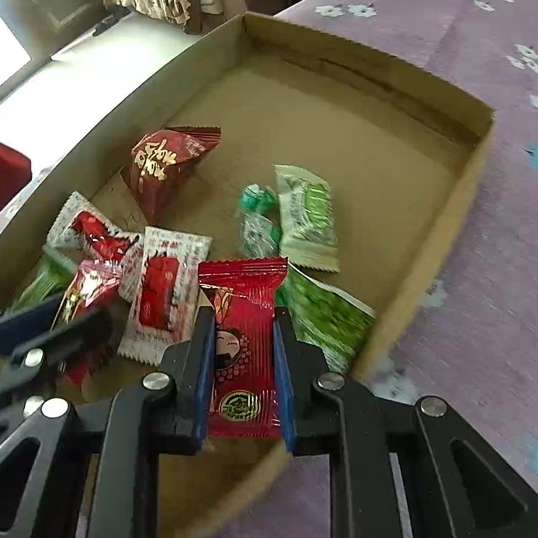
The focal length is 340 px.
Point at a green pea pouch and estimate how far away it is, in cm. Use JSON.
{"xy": [309, 242], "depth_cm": 16.3}
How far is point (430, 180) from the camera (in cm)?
17.9
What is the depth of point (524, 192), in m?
0.163
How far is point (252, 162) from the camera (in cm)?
21.0
